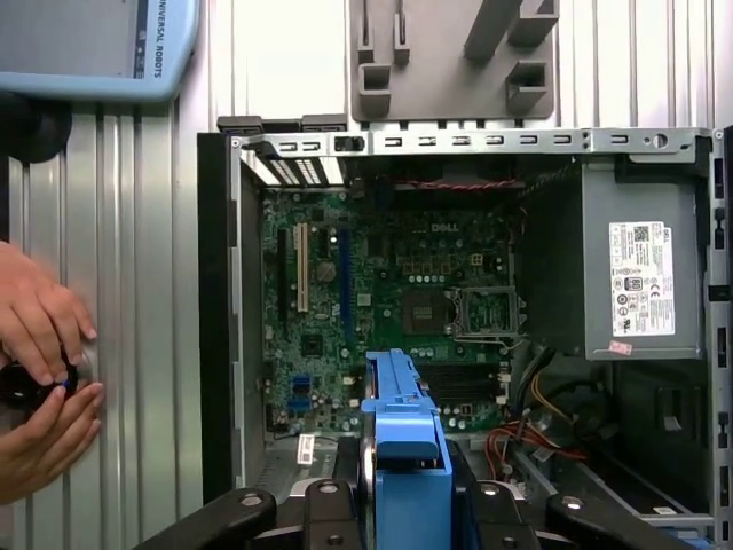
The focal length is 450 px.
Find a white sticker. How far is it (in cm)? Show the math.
Pixel: (643, 266)
Edge pixels: (640, 222), (644, 336)
Apparent size = √((644 − 640)² + (336 − 222)²) = 114 px
Physical size ≈ 7.8 cm
Distance from the camera = focal length × physical size / apparent size = 450 × 7.8 / 114 = 30.8 cm
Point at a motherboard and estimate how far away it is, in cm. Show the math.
Pixel: (364, 277)
Edge pixels: (263, 312), (517, 310)
Apparent size = √((517 − 263)² + (312 − 310)²) = 254 px
Physical size ≈ 24.7 cm
Distance from the camera = focal length × physical size / apparent size = 450 × 24.7 / 254 = 43.8 cm
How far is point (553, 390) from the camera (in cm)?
45.6
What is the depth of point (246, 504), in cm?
10.1
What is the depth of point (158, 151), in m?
0.47
